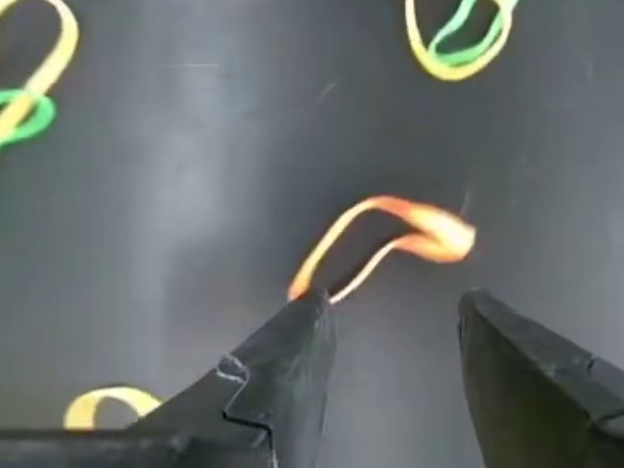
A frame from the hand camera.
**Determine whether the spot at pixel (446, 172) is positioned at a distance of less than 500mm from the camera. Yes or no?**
yes

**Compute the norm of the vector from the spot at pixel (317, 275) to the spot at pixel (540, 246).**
94mm

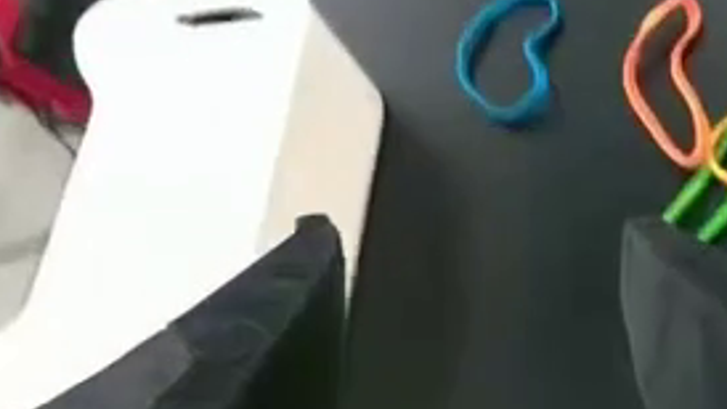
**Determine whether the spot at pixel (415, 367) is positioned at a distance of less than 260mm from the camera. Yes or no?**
no

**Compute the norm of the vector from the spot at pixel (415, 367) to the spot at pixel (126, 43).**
202mm

